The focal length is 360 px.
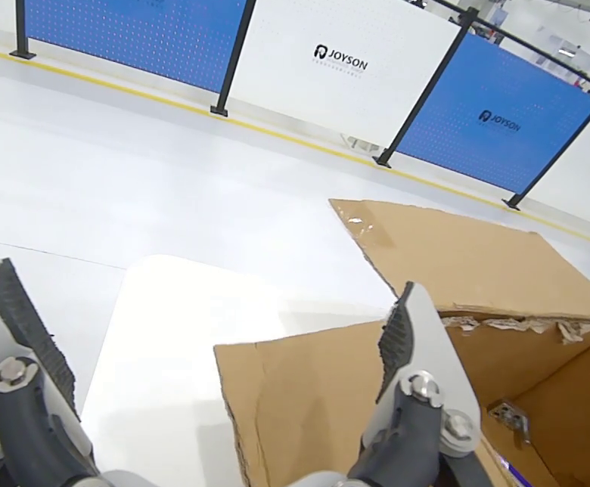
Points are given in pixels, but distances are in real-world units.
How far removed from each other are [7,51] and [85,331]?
96.77 inches

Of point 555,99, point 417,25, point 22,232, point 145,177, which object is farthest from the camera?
point 555,99

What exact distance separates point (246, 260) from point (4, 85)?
1834 millimetres

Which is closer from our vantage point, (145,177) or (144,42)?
(145,177)

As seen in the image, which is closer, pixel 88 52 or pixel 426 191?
pixel 88 52

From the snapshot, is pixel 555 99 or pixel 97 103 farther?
pixel 555 99

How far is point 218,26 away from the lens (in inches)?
97.07

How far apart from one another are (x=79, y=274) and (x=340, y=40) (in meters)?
2.417

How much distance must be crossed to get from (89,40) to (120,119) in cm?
75.8

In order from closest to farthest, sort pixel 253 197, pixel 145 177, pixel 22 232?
1. pixel 22 232
2. pixel 145 177
3. pixel 253 197

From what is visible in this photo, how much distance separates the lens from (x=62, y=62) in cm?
243.9

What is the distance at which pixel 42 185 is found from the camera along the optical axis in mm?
1371

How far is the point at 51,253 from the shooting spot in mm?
1128

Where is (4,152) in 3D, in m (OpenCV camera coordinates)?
(-1.295, -0.426, 1.417)

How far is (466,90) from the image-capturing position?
3.073 m

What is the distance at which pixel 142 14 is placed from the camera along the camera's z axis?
2.322 meters

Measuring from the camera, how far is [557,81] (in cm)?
313.5

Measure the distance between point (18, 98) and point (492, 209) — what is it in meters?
3.866

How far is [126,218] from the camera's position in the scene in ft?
4.767

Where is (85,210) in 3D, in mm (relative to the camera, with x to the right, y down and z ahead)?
(-855, -143, 1373)

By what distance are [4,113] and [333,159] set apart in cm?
230.5

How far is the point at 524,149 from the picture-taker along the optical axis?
11.436 ft

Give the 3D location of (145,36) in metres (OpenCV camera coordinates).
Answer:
(-1.012, -1.435, 2.405)
